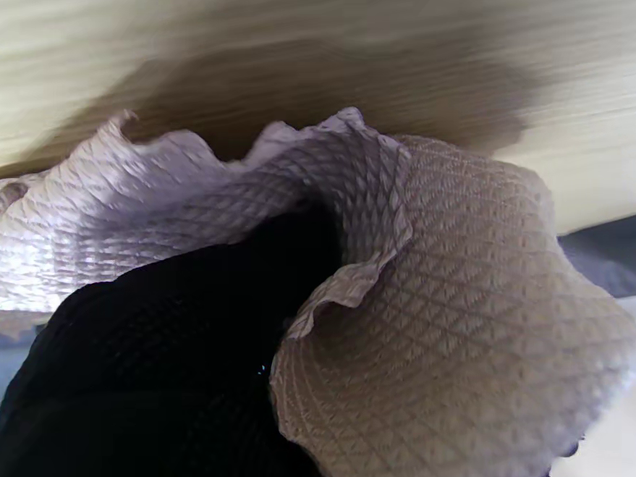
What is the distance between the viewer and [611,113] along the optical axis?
12.8cm

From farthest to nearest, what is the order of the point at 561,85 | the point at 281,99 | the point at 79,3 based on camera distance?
the point at 561,85 → the point at 281,99 → the point at 79,3

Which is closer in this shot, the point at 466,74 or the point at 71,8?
the point at 71,8

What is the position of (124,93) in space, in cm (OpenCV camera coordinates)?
(-3.3, -2.5, 6.3)

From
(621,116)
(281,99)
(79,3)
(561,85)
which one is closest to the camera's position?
(79,3)

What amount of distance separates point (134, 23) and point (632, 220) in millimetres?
621

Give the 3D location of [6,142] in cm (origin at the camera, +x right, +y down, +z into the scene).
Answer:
(-6.0, -1.9, 6.8)

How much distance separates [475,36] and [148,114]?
0.193 feet

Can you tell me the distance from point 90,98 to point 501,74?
3.16 inches

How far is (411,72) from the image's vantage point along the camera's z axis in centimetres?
7.8

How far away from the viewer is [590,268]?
52.7 cm

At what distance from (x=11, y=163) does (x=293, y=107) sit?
60 millimetres

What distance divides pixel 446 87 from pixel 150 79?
0.060 m

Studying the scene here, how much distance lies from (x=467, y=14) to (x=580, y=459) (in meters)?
0.592

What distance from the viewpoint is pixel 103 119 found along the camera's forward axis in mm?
68

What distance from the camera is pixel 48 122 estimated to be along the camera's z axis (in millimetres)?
65

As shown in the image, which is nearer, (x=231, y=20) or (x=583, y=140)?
(x=231, y=20)

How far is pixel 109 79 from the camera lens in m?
0.059

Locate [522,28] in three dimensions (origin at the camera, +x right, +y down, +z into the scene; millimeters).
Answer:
(34, -36, 73)

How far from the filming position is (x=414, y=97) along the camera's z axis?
88 millimetres

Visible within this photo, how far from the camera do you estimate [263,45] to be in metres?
0.061

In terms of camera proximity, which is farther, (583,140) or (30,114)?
(583,140)

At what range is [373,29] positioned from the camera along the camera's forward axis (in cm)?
6.3
